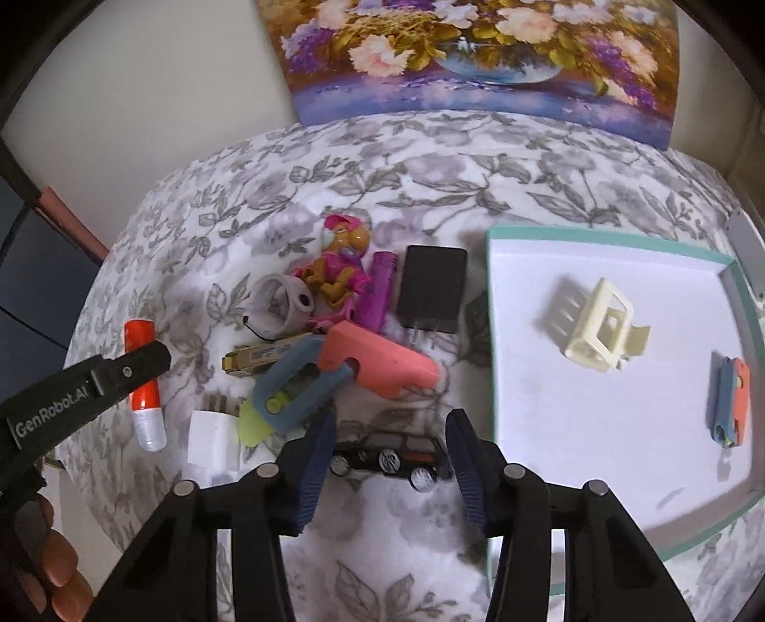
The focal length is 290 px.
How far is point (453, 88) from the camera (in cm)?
28.5
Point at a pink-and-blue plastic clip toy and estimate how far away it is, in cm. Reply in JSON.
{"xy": [335, 372], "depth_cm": 17.2}
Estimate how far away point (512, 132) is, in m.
0.270
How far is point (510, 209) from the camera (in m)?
0.224
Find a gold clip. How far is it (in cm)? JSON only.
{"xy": [253, 356], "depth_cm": 19.8}
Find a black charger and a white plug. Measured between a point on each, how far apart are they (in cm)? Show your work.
Black charger: pixel (433, 287), depth ≈ 18.0 cm
White plug: pixel (212, 440), depth ≈ 17.3 cm
Difference in the image plane ≈ 18.5 cm
Depth difference = 18.0 - 17.3 = 0.7 cm
Straight-line distance = √(difference in the image plane² + depth difference²) = √(18.5² + 0.7²) = 18.5 cm
